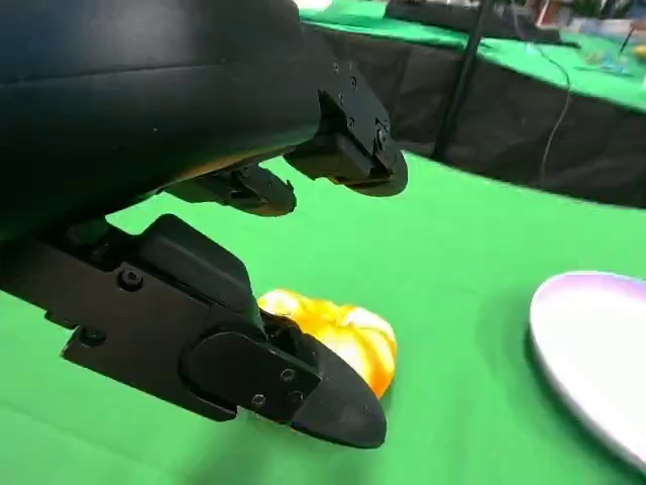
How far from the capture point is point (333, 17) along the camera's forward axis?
92.3 centimetres

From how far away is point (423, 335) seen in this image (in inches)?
12.34

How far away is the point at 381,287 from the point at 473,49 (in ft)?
2.357

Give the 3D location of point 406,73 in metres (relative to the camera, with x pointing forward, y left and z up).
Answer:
(0.912, -0.179, 0.394)

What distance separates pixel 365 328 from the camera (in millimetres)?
277

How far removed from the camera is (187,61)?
0.061 meters

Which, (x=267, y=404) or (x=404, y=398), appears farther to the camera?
(x=404, y=398)

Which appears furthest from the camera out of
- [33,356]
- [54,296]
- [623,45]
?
[623,45]

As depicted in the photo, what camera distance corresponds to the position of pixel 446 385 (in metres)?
0.277

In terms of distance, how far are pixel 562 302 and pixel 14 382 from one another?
1.344 feet

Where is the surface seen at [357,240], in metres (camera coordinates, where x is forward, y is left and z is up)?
(0.410, -0.030, 0.003)

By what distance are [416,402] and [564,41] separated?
1.198 m

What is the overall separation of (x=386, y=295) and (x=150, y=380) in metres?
0.275

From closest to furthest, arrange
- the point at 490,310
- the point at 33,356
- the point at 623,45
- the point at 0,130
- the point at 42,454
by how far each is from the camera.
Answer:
the point at 0,130
the point at 42,454
the point at 33,356
the point at 490,310
the point at 623,45

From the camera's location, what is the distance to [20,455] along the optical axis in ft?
0.685

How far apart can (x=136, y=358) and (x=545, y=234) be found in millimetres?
479

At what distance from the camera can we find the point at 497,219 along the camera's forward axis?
0.478 meters

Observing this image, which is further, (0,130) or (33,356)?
(33,356)

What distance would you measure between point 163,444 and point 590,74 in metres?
1.068

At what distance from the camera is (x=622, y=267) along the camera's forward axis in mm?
425

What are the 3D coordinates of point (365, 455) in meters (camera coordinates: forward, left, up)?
(0.230, -0.022, -0.123)

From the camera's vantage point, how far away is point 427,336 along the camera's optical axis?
0.313 meters

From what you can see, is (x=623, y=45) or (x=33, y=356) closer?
(x=33, y=356)
